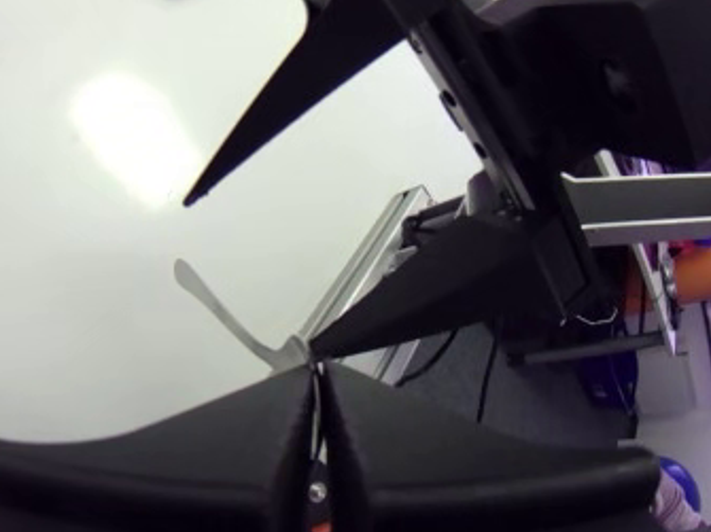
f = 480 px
Seen from the camera, the spoon at (228, 312) lies at a depth of 33.2 cm.
By my estimate, pixel (495, 15) is 12.3 cm from the camera.
In this photo, of pixel (325, 130) and pixel (130, 314), the more distant one is pixel (325, 130).
From the lens, pixel (18, 289) is about 23.5 cm away.
The camera sees pixel (372, 297) at a depth of 15.5 cm.
In camera coordinates, pixel (671, 382) has a depth of 286.9 cm.
Pixel (230, 308) has a depth from the camera of 33.7 cm.
